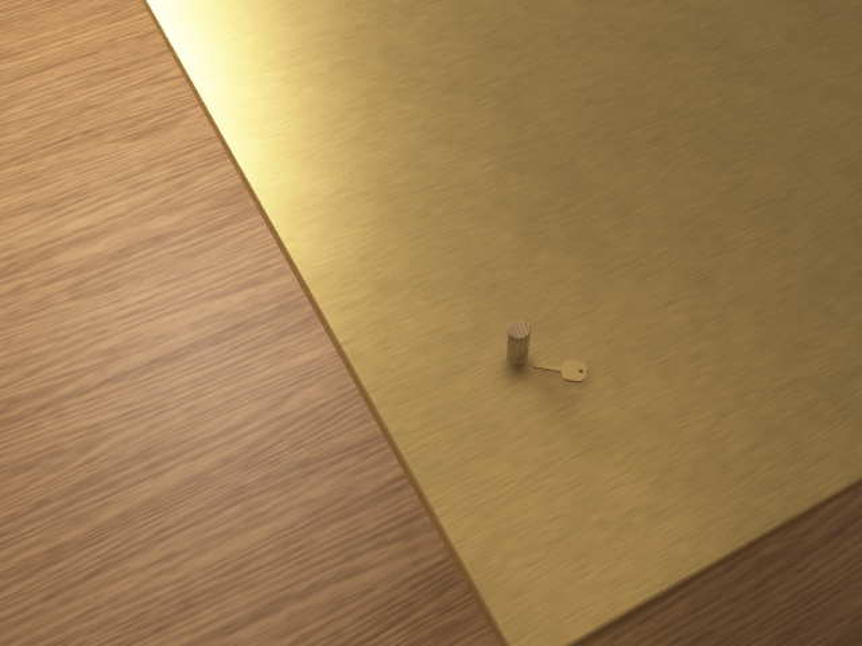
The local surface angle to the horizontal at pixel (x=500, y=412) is 0°.
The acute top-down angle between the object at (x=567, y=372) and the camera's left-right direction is 12°.
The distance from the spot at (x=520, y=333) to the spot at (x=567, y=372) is 6.3 centimetres.
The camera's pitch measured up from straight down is 35°.
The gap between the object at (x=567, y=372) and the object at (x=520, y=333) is 0.7 centimetres.
